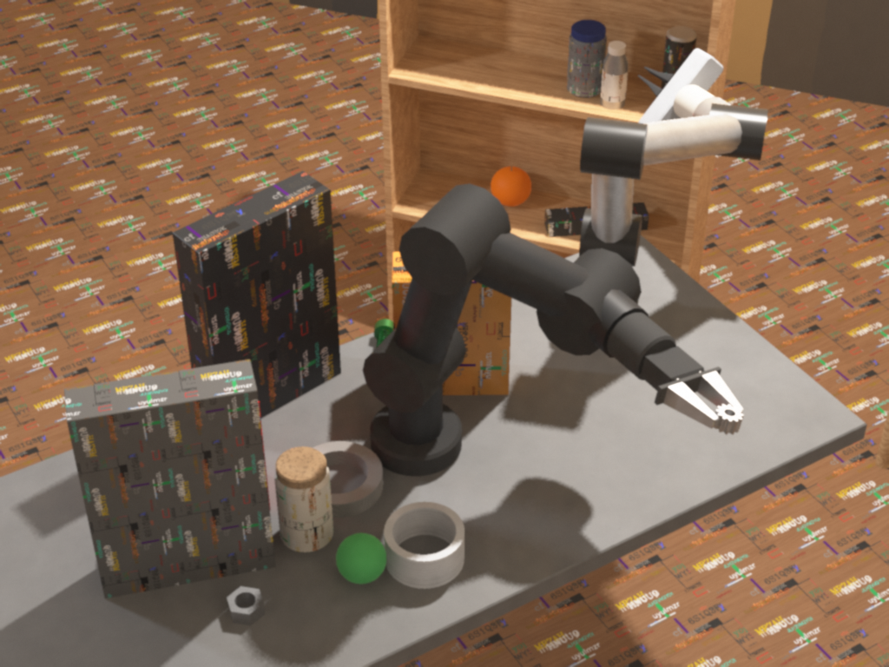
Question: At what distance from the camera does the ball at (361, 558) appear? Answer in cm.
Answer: Close to 182 cm.

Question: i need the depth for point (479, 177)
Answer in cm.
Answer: 316 cm or so.

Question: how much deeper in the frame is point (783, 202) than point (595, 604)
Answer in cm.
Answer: My estimate is 92 cm.

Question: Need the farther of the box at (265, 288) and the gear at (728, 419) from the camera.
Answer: Looks like the box.

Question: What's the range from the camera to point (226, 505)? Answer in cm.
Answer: Its depth is about 180 cm.

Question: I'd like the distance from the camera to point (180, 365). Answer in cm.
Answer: I'd estimate 321 cm.

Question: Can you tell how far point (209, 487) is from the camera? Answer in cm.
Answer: It's roughly 177 cm from the lens.

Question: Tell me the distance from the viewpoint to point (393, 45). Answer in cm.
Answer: Roughly 287 cm from the viewpoint.

